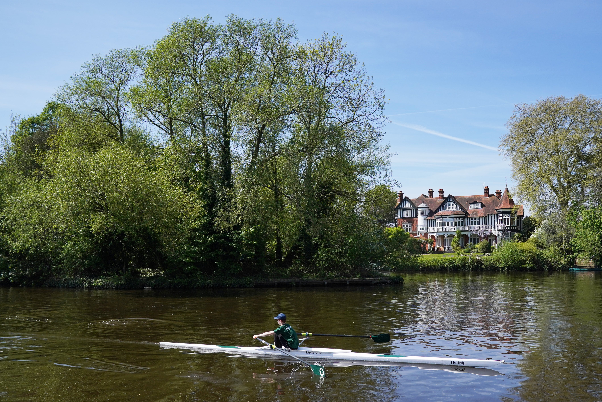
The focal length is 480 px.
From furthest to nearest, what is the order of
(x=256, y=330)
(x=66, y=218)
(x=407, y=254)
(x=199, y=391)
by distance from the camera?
(x=407, y=254) → (x=66, y=218) → (x=256, y=330) → (x=199, y=391)

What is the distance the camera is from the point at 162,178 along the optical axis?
30766 mm

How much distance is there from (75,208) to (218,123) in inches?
477

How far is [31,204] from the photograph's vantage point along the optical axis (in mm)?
31125

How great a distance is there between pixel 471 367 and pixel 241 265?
1020 inches

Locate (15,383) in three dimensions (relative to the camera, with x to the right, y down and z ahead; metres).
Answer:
(-6.37, 4.07, 10.76)

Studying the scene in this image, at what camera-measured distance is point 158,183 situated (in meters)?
29.9

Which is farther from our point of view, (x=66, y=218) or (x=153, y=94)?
(x=153, y=94)

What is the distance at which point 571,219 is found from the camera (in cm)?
4697

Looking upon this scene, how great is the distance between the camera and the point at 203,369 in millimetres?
12070

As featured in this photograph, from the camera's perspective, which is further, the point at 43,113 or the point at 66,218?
the point at 43,113

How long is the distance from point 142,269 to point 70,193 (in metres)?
8.35

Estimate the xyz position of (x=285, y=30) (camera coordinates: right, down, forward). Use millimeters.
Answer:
(-1153, -12727, 36000)

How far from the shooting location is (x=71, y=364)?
12.4 m

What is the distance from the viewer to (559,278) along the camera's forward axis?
40.4 m

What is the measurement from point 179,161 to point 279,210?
25.7 feet

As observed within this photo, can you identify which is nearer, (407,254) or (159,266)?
(159,266)

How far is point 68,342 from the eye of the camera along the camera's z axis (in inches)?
591

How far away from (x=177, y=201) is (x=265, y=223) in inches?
253

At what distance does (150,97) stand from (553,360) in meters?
31.3

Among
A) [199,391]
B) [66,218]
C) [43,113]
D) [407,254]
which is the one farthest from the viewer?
[43,113]

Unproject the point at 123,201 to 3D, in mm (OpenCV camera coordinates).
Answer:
(-10537, 42, 28531)

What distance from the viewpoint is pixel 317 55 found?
3541 centimetres
